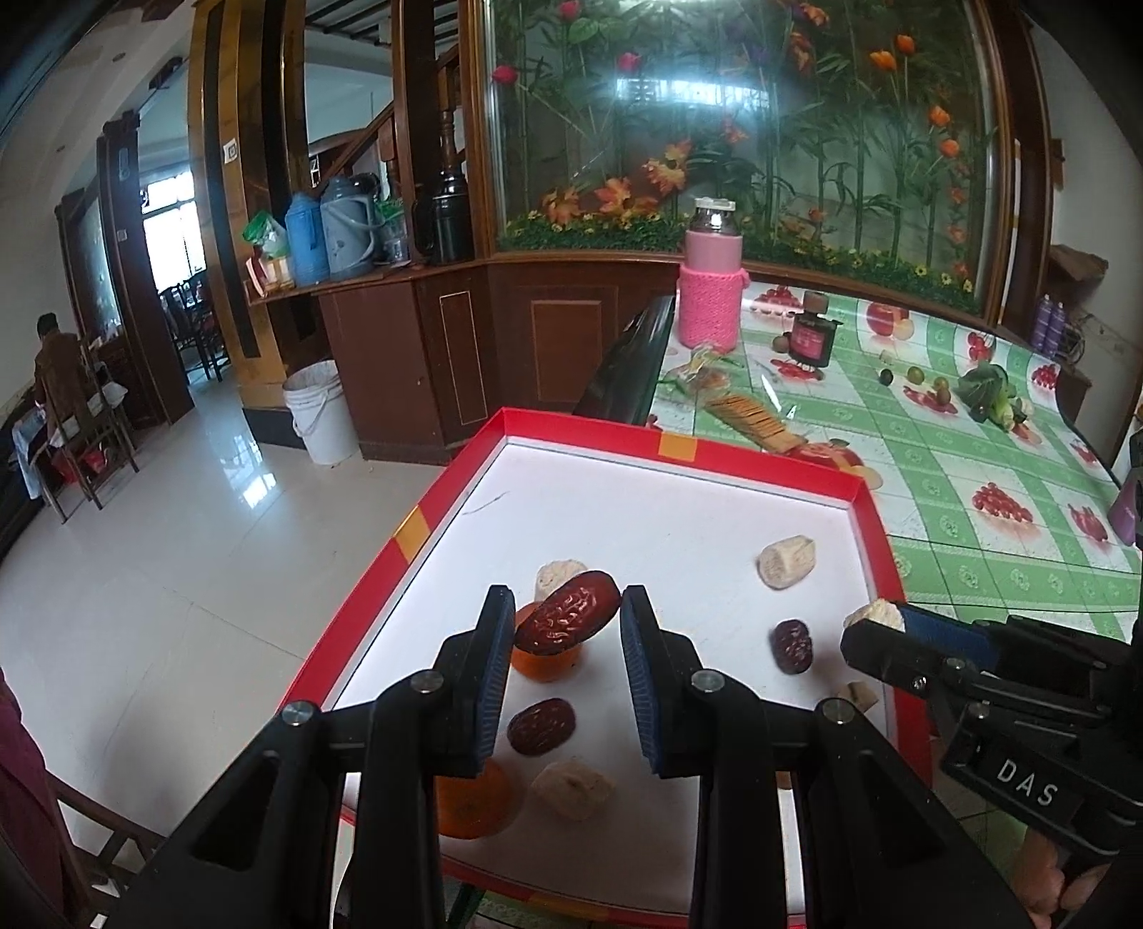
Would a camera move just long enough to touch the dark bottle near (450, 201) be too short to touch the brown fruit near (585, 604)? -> no
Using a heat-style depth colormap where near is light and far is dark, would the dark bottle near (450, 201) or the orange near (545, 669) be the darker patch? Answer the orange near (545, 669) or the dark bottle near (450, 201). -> the dark bottle
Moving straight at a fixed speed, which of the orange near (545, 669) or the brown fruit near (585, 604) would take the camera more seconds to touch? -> the orange
